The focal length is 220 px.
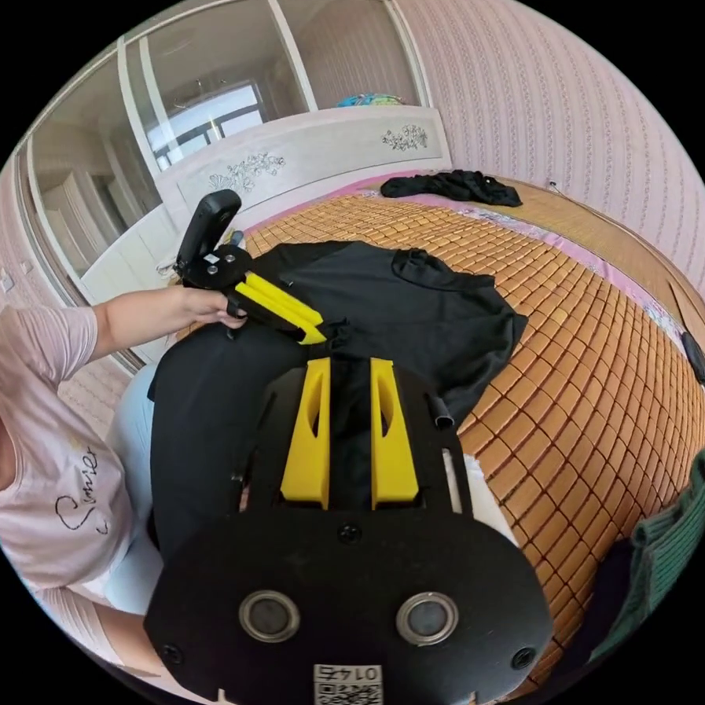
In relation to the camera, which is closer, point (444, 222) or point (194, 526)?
point (194, 526)

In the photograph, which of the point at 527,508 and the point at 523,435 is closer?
the point at 527,508

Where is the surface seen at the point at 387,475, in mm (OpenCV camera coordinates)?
(11, 37, 61)

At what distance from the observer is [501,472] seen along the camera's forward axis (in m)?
0.192

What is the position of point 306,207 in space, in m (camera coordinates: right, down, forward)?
(-0.282, -0.908, 1.203)

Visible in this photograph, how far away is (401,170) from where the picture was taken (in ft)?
4.742

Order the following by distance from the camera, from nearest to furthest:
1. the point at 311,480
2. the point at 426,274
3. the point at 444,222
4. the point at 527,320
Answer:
the point at 311,480 < the point at 527,320 < the point at 426,274 < the point at 444,222

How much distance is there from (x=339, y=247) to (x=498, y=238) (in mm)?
473

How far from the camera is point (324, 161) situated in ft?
3.939

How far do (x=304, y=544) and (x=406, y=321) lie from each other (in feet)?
1.172

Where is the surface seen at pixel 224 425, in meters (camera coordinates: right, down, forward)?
(-0.207, 0.116, 0.310)

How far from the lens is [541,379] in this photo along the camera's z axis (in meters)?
0.244

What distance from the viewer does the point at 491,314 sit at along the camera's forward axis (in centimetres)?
32.8

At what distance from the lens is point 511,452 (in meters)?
0.202

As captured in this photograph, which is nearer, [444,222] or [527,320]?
[527,320]

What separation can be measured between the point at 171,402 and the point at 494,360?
1.990ft

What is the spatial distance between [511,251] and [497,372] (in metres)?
0.414

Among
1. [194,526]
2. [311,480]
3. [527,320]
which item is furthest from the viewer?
[527,320]

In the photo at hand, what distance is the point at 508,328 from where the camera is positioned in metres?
0.298

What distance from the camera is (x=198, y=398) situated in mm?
359

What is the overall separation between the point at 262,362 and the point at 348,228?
0.616 meters

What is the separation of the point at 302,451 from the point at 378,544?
38 millimetres

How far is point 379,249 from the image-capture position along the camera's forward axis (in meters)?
0.541
